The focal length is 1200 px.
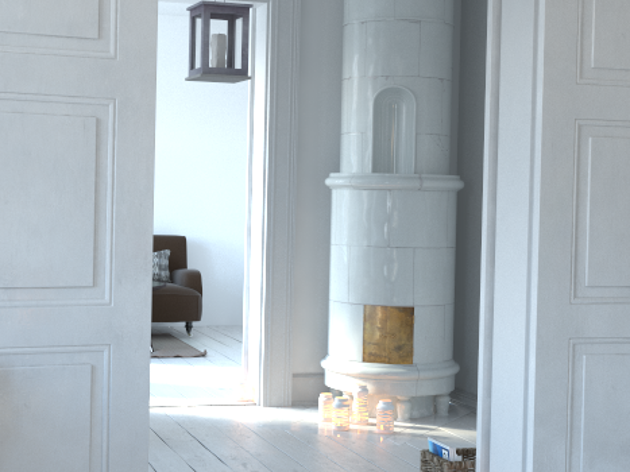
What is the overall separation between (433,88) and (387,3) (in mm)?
526

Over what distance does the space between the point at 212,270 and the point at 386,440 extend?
5.07 m

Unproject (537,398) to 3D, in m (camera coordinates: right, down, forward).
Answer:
(0.72, 0.53, 3.96)

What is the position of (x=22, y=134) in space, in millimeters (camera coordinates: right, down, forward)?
(-825, -287, 3319)

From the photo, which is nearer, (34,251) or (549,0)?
(34,251)

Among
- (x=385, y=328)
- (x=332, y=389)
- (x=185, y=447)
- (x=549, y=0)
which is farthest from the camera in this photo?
(x=332, y=389)

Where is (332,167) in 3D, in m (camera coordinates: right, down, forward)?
(0.10, -0.40, 7.01)

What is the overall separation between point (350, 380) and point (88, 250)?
3357 mm

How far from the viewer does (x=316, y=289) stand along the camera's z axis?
701 cm

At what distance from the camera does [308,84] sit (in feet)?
22.8

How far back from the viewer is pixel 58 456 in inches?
134

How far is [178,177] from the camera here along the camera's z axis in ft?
35.3

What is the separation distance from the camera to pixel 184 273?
1008 cm

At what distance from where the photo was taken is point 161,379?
25.3 ft

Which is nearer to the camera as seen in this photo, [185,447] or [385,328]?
[185,447]

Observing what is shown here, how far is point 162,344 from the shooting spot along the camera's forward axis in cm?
944

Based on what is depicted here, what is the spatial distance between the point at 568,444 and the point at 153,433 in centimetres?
261

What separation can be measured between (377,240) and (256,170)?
91cm

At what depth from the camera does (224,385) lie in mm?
7622

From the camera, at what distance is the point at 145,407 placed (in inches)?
139

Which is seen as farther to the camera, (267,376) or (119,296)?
(267,376)

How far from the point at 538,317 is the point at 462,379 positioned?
330cm

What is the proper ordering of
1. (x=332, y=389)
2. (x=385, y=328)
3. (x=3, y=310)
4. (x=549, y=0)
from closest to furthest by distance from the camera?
1. (x=3, y=310)
2. (x=549, y=0)
3. (x=385, y=328)
4. (x=332, y=389)
